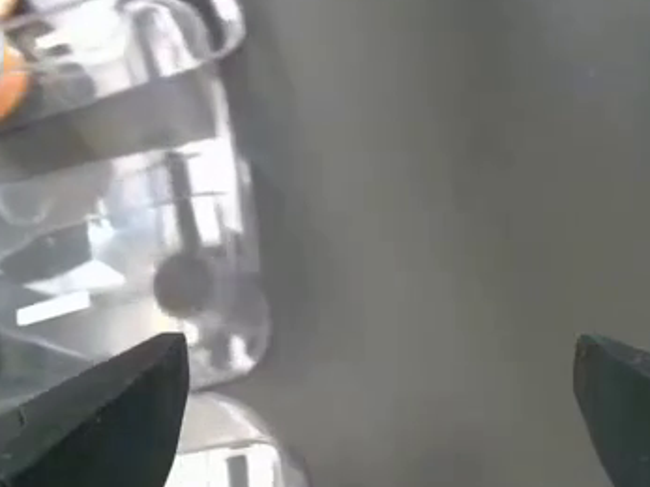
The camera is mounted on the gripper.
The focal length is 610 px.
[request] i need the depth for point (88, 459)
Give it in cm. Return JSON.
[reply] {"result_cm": 7.2}
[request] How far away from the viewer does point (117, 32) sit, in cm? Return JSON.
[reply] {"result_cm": 42.0}
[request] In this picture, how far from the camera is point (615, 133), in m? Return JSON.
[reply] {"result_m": 0.342}
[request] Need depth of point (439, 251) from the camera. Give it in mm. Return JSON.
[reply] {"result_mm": 331}
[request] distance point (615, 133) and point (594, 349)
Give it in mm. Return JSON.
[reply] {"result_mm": 278}
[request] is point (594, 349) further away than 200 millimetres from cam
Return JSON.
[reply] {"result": false}
